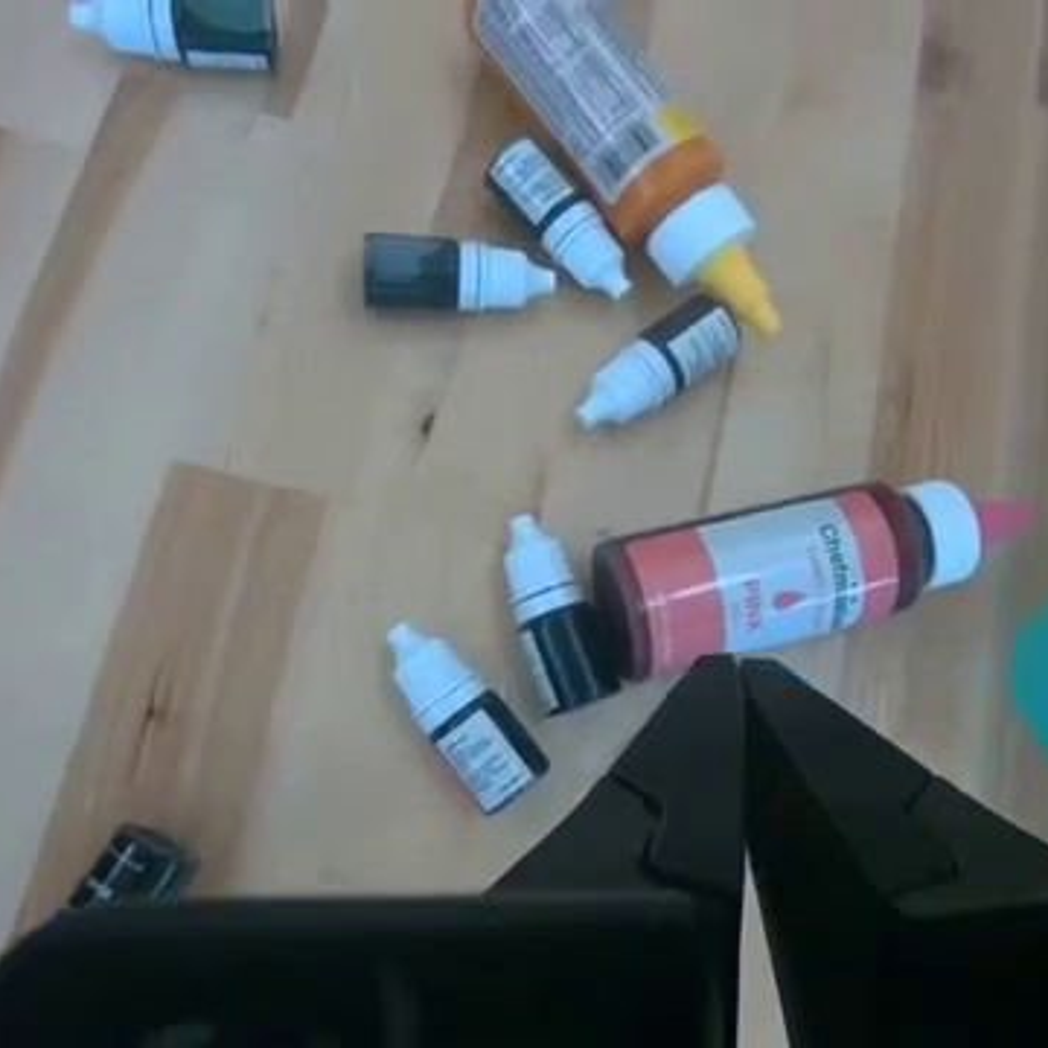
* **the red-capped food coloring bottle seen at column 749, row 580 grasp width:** 1.3 inches
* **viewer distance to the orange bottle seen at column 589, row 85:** 9.5 inches
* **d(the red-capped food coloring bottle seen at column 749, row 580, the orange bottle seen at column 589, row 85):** 5.3 inches
